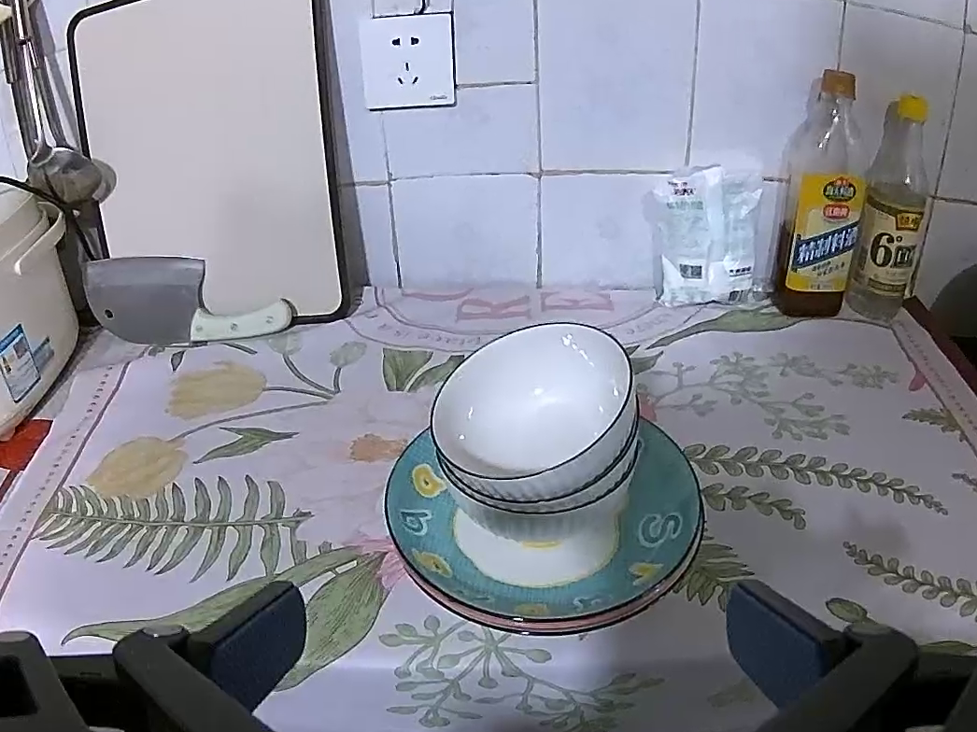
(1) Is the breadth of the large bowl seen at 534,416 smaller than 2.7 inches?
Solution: No
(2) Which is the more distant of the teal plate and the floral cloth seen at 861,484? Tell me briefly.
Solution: The floral cloth sits farther back.
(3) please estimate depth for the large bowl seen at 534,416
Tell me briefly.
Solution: Looks like 16.7 inches.
